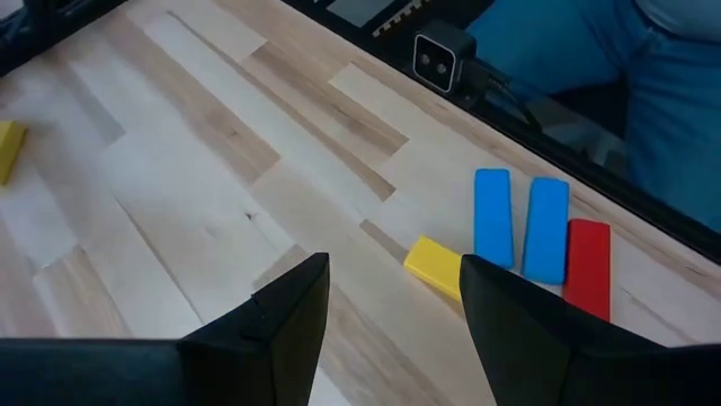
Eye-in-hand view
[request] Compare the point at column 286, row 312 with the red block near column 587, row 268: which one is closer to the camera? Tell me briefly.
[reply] Looks like the point at column 286, row 312.
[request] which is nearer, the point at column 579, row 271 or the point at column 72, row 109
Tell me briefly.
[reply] Closer: the point at column 579, row 271
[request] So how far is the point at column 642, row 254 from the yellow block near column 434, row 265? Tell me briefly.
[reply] Estimated: 14.3 cm.
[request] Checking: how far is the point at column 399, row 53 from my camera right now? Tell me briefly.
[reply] Roughly 36.5 cm.
